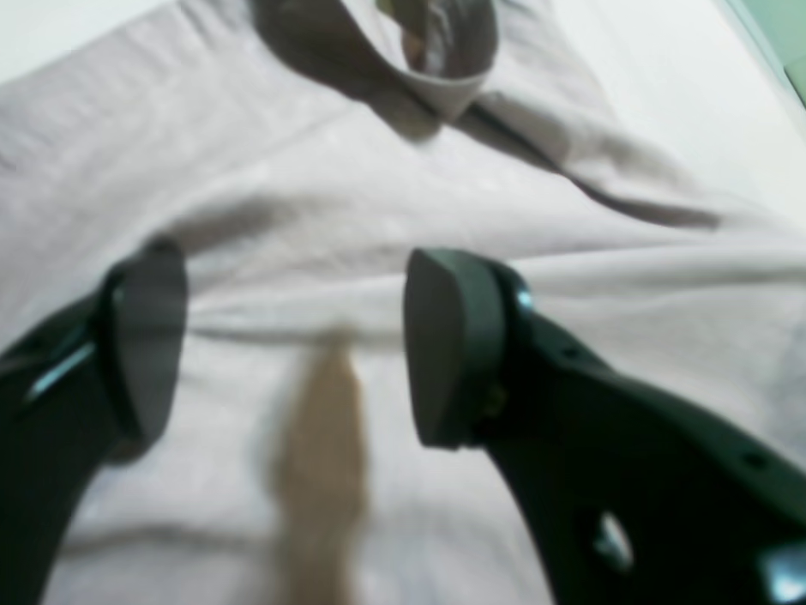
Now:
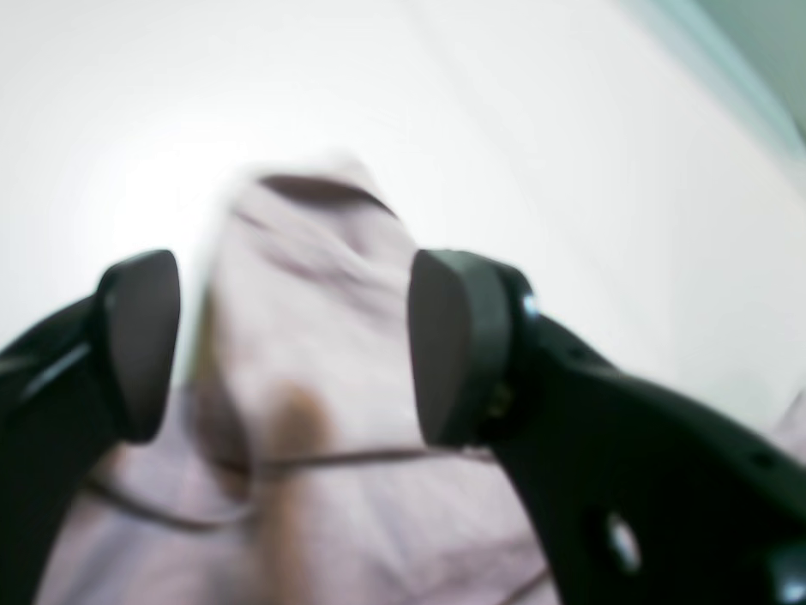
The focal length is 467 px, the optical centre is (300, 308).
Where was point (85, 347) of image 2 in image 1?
on the gripper
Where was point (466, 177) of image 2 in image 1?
out of view
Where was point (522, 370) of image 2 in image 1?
on the gripper
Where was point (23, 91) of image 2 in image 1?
out of view
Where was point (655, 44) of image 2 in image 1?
out of view
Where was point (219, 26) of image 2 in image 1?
out of view
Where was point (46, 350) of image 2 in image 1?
on the gripper
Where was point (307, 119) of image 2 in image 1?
out of view
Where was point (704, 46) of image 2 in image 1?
out of view
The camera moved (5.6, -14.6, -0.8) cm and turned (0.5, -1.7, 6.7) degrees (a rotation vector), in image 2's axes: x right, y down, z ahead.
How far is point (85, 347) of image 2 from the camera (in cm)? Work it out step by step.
Match in image 1: it moves with the camera, so can't triangulate
Depth ≈ 7.7 cm
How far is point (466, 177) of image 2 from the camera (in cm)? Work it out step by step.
Match in image 1: out of view, so can't triangulate
Depth ≈ 24.5 cm
